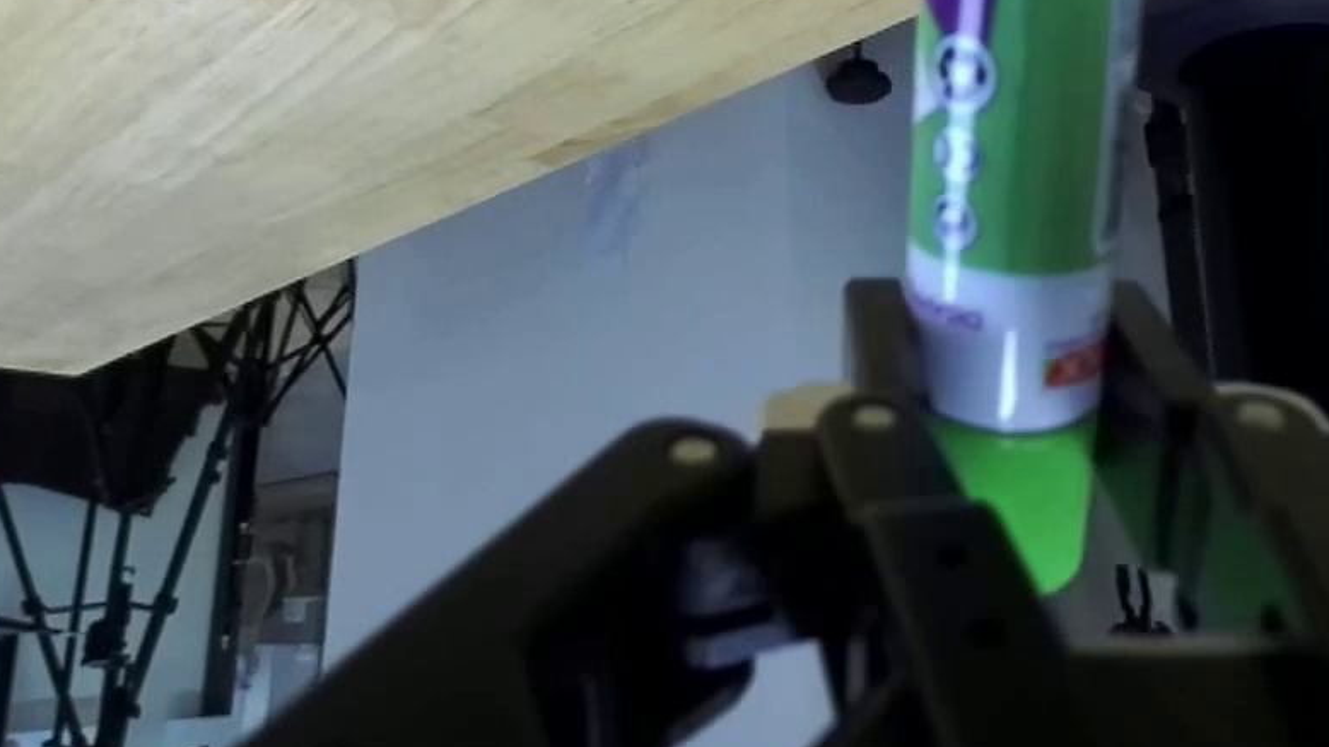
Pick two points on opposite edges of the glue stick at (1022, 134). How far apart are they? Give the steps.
Physical span: about 2.4 cm
Endpoints: (915, 125), (1129, 143)
Span in pixels = sqrt((1129 - 915)^2 + (143 - 125)^2) = 215 px
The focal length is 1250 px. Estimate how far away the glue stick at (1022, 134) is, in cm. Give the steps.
Distance from the camera = focal length * physical span / span in pixels = 1250 * 2.4 / 215 = 14.0 cm
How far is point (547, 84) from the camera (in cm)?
51.7
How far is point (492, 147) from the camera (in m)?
0.583
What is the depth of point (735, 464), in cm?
12.1
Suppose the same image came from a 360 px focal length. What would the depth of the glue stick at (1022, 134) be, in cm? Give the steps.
Distance from the camera = focal length * physical span / span in pixels = 360 * 2.4 / 215 = 4.0 cm
